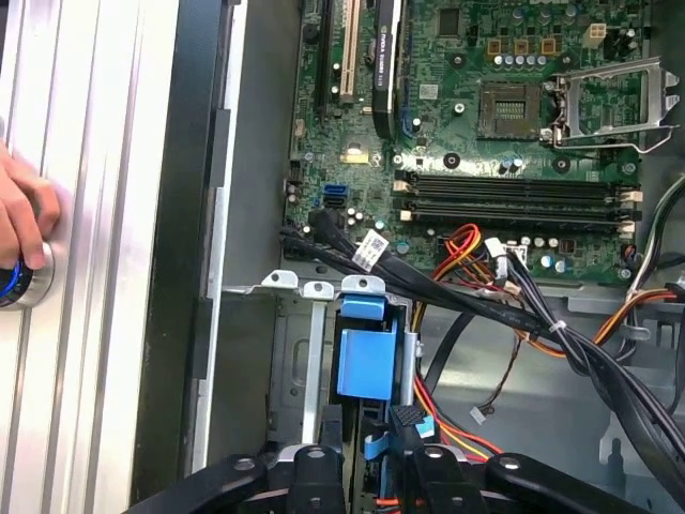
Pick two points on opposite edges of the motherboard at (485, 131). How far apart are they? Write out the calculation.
Real size ≈ 24.2 cm
Edges: (295, 115), (648, 145)
Size in the image = √((648 − 295)² + (145 − 115)²) = 354 px
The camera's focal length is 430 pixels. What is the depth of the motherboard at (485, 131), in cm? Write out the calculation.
Distance = focal length × real size / size in the image = 430 × 24.2 / 354 = 29.4 cm
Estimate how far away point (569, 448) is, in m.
0.298
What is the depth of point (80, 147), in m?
0.372
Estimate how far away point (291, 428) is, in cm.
32.4
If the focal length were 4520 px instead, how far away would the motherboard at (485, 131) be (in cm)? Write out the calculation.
Distance = focal length × real size / size in the image = 4520 × 24.2 / 354 = 309.0 cm
